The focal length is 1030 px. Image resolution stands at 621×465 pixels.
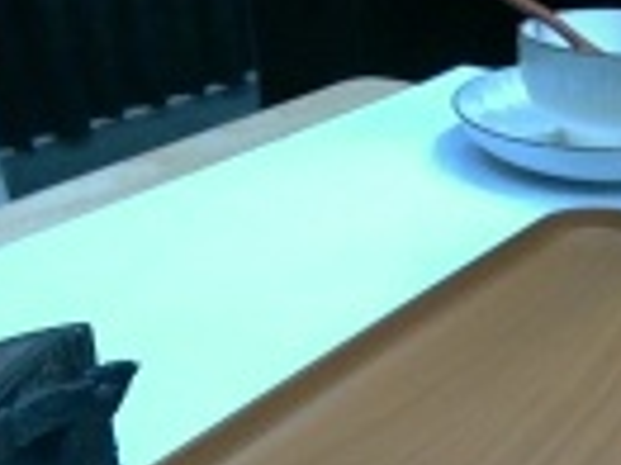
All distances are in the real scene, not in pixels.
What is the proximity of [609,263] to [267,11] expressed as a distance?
1.194m

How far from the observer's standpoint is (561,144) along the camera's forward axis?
571mm

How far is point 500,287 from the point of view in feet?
1.459

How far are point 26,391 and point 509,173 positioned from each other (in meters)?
0.520

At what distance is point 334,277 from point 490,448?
0.156m

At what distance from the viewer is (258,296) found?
466 mm

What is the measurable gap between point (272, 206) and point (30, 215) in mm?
152

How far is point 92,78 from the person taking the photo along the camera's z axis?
2778 millimetres

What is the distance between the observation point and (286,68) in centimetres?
159.8

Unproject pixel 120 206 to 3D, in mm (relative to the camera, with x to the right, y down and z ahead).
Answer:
(-97, -12, 580)

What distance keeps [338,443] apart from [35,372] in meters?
0.271

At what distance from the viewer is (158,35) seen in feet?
9.434

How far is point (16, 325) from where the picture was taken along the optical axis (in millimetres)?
461

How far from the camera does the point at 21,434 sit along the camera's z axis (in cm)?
8.3

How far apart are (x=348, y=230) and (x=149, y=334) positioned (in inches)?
5.00

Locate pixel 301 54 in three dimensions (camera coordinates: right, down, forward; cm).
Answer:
(-0.5, -25.6, 155.8)

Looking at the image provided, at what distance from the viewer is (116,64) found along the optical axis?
2.814 metres

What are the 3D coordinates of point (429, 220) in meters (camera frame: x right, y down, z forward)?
(0.062, -0.006, 0.530)
